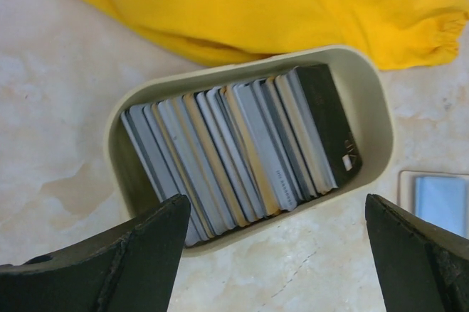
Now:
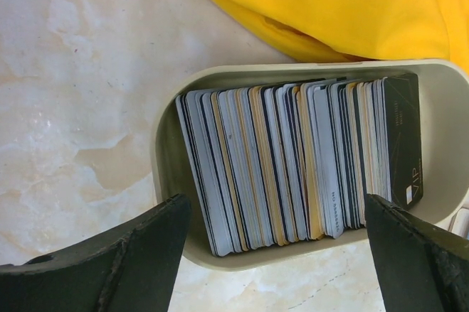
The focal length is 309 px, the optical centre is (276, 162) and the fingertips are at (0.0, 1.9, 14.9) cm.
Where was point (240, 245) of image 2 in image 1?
[206, 233]
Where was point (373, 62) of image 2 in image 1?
[282, 56]
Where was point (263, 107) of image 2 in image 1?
[199, 109]
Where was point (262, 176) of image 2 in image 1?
[212, 168]
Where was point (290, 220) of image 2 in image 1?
[246, 203]
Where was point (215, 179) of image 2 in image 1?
[170, 178]
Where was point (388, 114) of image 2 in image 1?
[307, 96]
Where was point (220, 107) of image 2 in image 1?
[162, 115]
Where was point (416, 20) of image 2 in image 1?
[307, 18]
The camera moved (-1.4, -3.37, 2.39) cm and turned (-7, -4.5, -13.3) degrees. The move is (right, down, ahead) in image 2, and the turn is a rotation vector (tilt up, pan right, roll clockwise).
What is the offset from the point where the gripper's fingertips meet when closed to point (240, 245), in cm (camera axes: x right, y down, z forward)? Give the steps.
Match in image 1: (206, 233)
Lens distortion: small
Without the rotation = (206, 233) rotated by (7, 4.5, 13.3) degrees = (222, 179)
Shift in y = 179 - 245 = -66 px
Pixels from centre = 179 - 162 = 17 px
Depth = (focal length * move down - pixels from centre * move ahead) / shift = (309 * (-3.37) - 17 * 2.39) / (-66) = (-1041.33 - 40.63) / (-66) = -1081.96 / (-66) = 16.4 cm
Right of the camera = (x - centre x) * depth / focal length = (240 - 276) * 16.4 / 309 = -1.9 cm
Down from the camera = (y - centre y) * depth / focal length = (245 - 162) * 16.4 / 309 = 4.4 cm
From the fingertips = (right, down, depth) - fingertips = (-1.9, 4.4, 16.4) - (0.0, 1.9, 14.9) = (-1.9, 2.5, 1.5) cm
Between the fingers? no
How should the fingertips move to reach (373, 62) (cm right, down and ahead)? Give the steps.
Match in image 1: (282, 56)
Lens distortion: small
Without the rotation = (282, 56) rotated by (7, 4.5, 13.3) degrees = (337, 18)
Shift in y = 18 - 62 = -44 px
Pixels from centre = 18 - 162 = -144 px
Depth = (focal length * move down - pixels from centre * move ahead) / shift = (309 * (-3.37) - (-144) * 2.39) / (-44) = (-1041.33 - (-344.16)) / (-44) = -697.17 / (-44) = 15.8 cm
Right of the camera = (x - centre x) * depth / focal length = (373 - 276) * 15.8 / 309 = 5.0 cm
Down from the camera = (y - centre y) * depth / focal length = (62 - 162) * 15.8 / 309 = -5.1 cm
From the fingertips = (right, down, depth) - fingertips = (5.0, -5.1, 15.8) - (0.0, 1.9, 14.9) = (5.0, -7.0, 0.9) cm
Between the fingers? no
